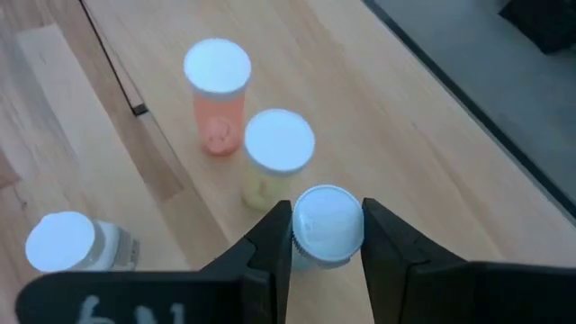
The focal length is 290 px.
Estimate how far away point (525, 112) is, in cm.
160.6
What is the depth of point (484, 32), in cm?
185.8
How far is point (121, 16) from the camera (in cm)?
19.6
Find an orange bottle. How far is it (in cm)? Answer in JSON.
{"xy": [217, 59], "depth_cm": 11.9}
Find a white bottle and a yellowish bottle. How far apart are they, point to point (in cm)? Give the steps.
White bottle: pixel (75, 243), depth ≈ 19.1 cm
Yellowish bottle: pixel (279, 134), depth ≈ 11.1 cm
Gap across the image ≈ 15.3 cm
Depth gap = 19.1 − 11.1 = 8.0 cm
Total distance = √(gap across the image² + depth gap²) = √(15.3² + 8.0²) = 17.3 cm
